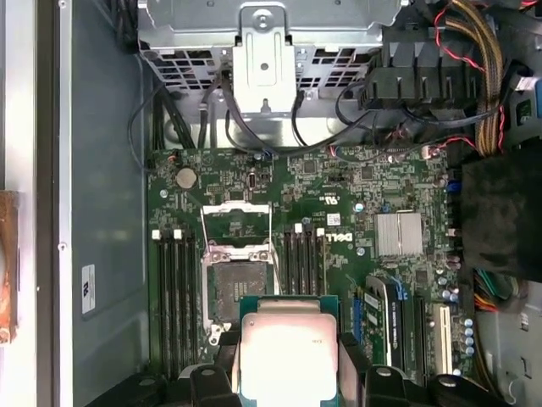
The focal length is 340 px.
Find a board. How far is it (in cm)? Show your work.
Location: (324, 199)
Opposite edges: (148, 267), (448, 263)
Apparent size = sqrt((448 - 148)**2 + (267 - 263)**2) = 300 px
Actual size ~ 30.0 cm
Depth = focal length * actual size / apparent size = 340 * 30.0 / 300 = 34.0 cm
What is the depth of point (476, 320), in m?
0.337
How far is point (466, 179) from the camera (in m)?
0.309
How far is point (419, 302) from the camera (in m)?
0.326
